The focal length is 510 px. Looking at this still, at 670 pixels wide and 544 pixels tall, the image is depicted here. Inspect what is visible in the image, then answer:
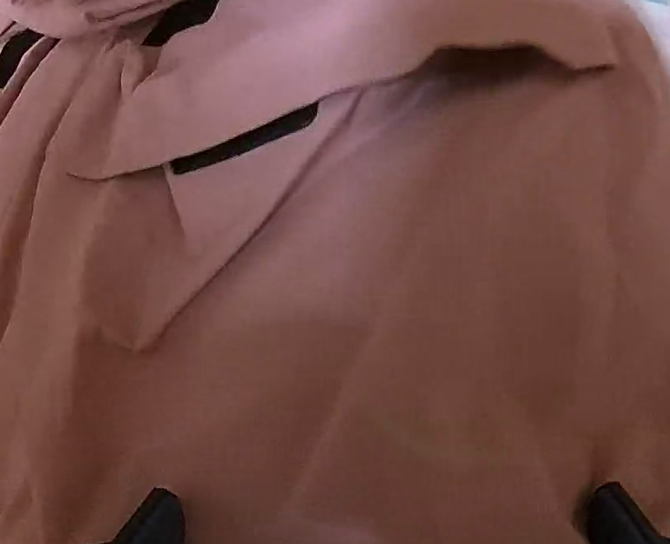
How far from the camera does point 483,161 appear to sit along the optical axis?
0.141 m

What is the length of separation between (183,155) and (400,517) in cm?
13.8

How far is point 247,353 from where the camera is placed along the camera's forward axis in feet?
0.449

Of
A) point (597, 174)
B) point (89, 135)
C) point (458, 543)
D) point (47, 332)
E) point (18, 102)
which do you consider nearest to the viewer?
point (458, 543)

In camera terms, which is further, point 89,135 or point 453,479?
point 89,135

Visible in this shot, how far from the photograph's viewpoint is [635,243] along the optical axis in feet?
0.392

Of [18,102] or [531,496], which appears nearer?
[531,496]

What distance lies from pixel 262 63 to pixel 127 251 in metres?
0.082

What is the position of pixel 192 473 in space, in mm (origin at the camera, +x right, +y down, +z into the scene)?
(-39, 52, 125)

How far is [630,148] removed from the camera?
131 mm

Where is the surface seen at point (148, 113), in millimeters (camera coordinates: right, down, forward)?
(-74, -64, 186)

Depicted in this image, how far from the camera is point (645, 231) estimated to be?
12.0 centimetres

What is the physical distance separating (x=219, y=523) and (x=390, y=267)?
0.082 m

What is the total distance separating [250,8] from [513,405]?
192mm

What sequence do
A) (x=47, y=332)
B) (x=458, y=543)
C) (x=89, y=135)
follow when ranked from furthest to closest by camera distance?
(x=89, y=135) > (x=47, y=332) > (x=458, y=543)

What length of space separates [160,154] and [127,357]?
0.074 meters

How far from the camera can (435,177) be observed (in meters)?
0.145

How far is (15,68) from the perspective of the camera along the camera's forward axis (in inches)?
9.93

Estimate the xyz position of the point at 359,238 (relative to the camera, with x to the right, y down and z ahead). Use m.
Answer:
(0.007, -0.010, 0.143)

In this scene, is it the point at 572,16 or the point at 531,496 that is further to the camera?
the point at 572,16

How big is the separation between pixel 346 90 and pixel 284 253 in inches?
2.27

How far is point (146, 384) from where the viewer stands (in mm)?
145

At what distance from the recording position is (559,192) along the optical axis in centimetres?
12.9
